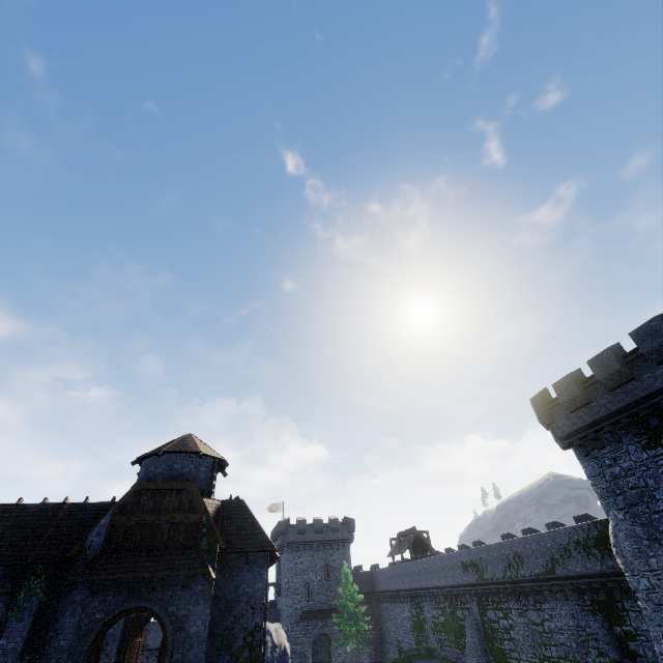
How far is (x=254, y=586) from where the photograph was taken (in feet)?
62.1

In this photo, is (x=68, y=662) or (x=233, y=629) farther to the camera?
(x=233, y=629)

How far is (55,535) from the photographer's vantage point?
1844 cm

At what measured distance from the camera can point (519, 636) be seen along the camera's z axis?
25125 mm

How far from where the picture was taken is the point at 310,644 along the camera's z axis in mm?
41969

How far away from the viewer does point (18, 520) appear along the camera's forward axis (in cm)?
1886

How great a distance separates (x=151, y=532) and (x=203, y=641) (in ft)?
17.7

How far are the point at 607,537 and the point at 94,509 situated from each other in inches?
1212

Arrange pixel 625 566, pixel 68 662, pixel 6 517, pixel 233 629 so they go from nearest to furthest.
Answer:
pixel 68 662 → pixel 625 566 → pixel 233 629 → pixel 6 517

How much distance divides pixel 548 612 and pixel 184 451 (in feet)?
90.4

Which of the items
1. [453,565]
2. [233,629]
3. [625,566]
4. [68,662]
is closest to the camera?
[68,662]

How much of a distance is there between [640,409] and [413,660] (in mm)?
31104

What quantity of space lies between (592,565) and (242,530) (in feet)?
70.4

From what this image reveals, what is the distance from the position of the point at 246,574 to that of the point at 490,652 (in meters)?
23.7

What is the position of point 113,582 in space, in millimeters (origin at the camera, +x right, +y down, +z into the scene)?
(-10140, 11681, 15414)

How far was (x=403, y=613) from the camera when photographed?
136 ft

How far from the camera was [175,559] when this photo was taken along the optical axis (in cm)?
1617

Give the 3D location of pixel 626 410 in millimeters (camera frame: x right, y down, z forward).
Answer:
(14739, 3963, 16578)

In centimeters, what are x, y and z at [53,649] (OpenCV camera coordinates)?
(-1150, 1313, 1371)

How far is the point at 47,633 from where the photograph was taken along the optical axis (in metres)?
15.9

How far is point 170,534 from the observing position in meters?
17.1

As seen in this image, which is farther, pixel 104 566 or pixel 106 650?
pixel 106 650

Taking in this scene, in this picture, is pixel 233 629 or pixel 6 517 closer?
pixel 233 629
